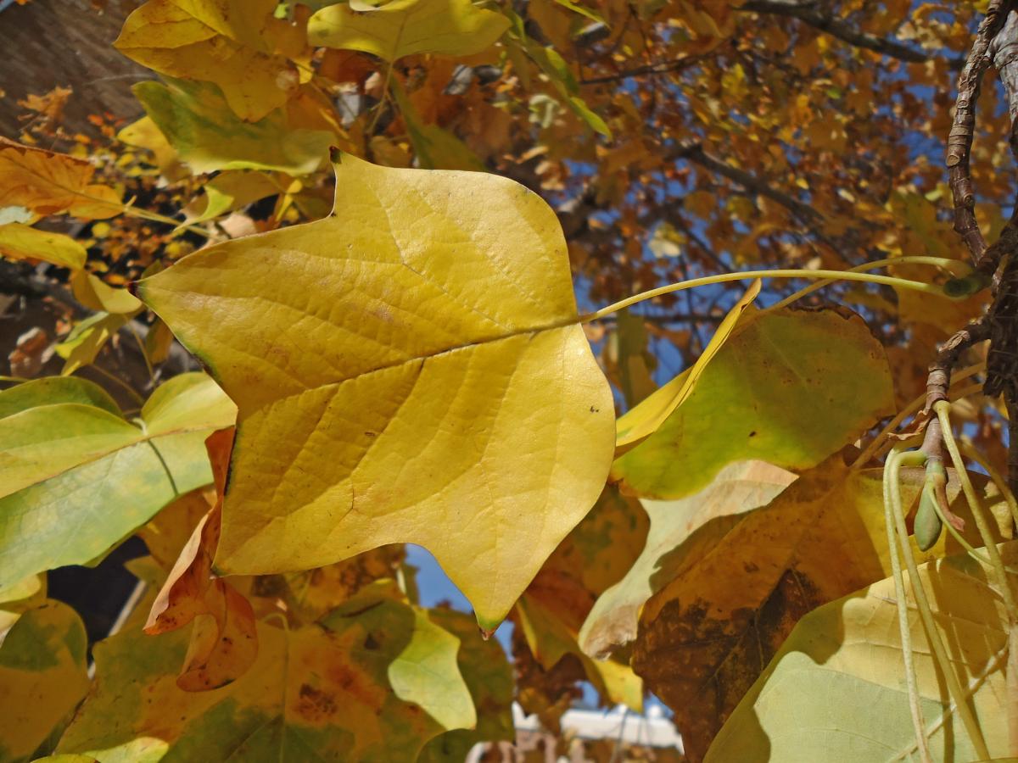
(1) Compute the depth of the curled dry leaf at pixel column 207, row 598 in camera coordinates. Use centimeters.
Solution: Its depth is about 28.9 cm.
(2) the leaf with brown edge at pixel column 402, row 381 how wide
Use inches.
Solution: It measures about 4.9 in.
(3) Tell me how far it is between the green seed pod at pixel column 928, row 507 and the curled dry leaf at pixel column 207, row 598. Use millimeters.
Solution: roughly 204 mm
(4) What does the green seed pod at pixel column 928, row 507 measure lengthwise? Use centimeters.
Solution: around 2.2 cm
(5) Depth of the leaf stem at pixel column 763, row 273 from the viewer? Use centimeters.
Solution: It's about 27.1 cm away.
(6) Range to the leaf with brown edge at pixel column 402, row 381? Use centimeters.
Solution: Looks like 25.1 cm.
